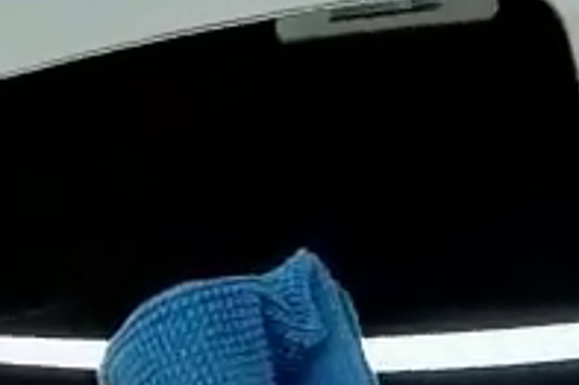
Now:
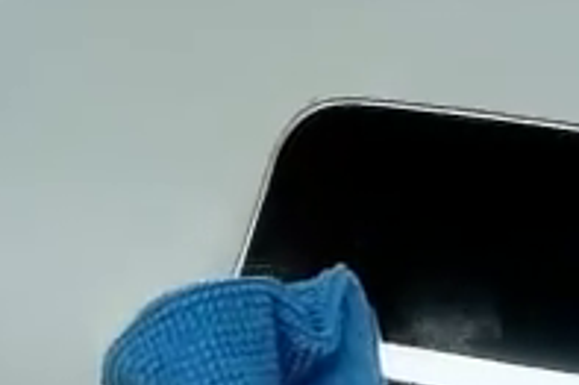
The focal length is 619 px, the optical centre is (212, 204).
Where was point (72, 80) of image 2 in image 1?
out of view
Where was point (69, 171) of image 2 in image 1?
out of view
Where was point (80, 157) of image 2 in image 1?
out of view
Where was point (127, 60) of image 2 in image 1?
out of view
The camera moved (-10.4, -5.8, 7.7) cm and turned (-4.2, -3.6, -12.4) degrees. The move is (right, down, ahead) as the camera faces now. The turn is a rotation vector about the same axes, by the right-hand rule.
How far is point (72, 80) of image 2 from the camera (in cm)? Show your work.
Same point in image 1: out of view, so can't triangulate
Depth ≈ 21.3 cm
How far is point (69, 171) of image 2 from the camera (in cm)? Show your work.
Same point in image 1: out of view, so can't triangulate
Depth ≈ 19.3 cm
